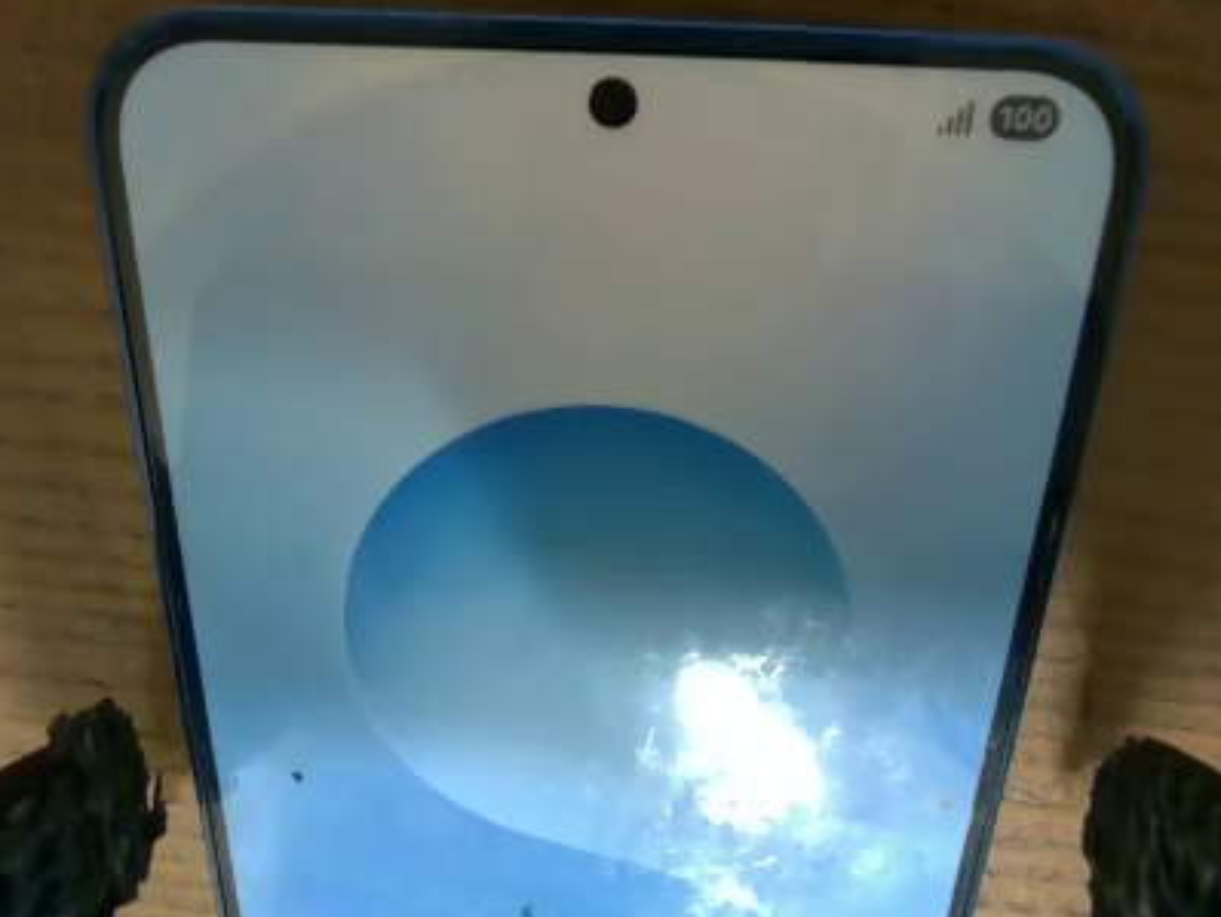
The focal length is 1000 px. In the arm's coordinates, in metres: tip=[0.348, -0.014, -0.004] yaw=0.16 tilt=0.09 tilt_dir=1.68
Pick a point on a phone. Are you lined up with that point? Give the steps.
Phone: pixel (621, 302)
Where the gripper would land: (609, 798)
Offset right in the picture: about 0.001 m
Offset up in the picture: about 0.049 m
Picture right, in the arm's axes = (cos(yaw), sin(yaw)) = (cos(0.16), sin(0.16)) = (0.987, 0.159)
Picture up, in the arm's axes = (-sin(yaw), cos(yaw)) = (-0.159, 0.987)
Move = offset right * picture right + offset up * picture up = 0.001 * (0.987, 0.159) + 0.049 * (-0.159, 0.987) = (-0.007, 0.049) m
New position = tip + move = (0.348, -0.014) + (-0.007, 0.049) = (0.341, 0.035) m
Length of the move = sqrt((-0.007)^2 + 0.049^2) = 0.049 m
Lined up (within 0.02 m)? 0.049 >= 0.02, so no
